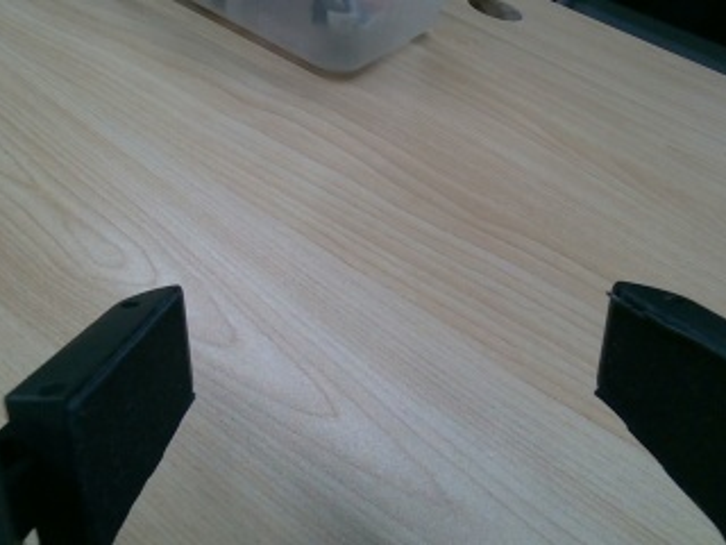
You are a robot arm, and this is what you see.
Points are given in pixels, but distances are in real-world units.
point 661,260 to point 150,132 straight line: 24cm.
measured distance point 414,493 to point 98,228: 14cm.
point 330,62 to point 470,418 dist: 21cm.
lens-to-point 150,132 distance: 22cm.
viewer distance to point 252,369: 15cm.
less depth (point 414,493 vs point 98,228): Point 414,493.
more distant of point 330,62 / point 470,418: Point 330,62.
